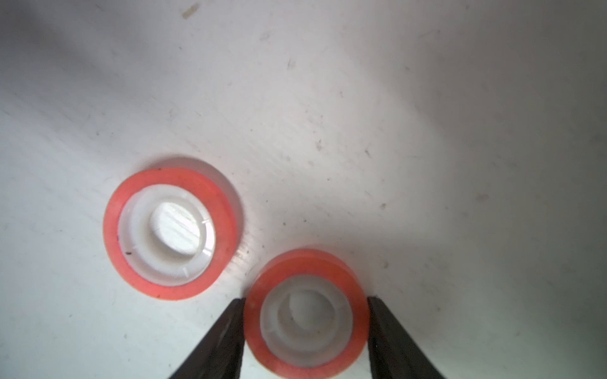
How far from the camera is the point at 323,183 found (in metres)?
0.088

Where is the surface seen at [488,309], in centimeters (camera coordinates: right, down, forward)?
(8.3, 5.1, 9.6)

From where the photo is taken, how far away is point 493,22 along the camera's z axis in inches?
3.17

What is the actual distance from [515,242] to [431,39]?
0.285 feet

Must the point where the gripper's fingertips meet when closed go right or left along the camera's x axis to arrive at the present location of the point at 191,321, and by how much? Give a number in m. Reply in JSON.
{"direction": "left", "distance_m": 0.051}

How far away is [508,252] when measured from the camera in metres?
0.092

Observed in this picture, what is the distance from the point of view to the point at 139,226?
89 millimetres

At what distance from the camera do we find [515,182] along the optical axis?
3.47 inches

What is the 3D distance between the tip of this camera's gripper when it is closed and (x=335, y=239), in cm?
3.3

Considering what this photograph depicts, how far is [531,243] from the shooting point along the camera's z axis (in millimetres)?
91

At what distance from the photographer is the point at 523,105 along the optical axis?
0.276ft

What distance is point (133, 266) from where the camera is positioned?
0.282ft

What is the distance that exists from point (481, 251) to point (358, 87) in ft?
0.276

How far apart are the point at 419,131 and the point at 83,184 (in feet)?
0.457

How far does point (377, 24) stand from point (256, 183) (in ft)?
0.242

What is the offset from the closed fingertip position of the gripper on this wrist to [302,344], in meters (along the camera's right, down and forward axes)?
(-0.001, 0.012, -0.005)

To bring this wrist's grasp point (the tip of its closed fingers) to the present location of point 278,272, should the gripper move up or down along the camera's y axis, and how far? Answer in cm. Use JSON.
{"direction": "up", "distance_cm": 1.9}

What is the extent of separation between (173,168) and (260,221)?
3.9cm

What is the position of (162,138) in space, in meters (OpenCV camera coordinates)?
(-0.056, -0.018, 0.085)

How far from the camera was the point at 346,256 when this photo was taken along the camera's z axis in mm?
92

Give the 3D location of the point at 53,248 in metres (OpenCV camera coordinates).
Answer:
(-0.108, 0.025, 0.092)

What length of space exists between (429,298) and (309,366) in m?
0.058
